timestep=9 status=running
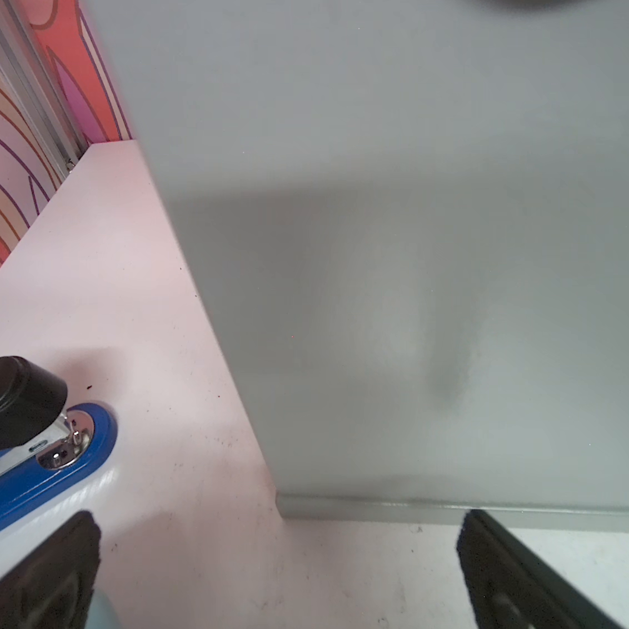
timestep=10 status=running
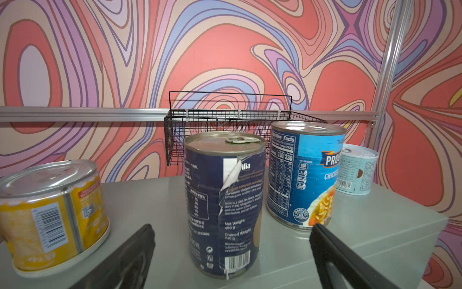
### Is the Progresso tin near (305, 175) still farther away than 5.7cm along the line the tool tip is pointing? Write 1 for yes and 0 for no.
1

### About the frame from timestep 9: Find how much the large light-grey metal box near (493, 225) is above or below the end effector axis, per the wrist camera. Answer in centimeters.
I'd say 7cm up.

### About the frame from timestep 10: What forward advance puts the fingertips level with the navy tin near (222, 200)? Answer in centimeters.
I'd say 3cm.

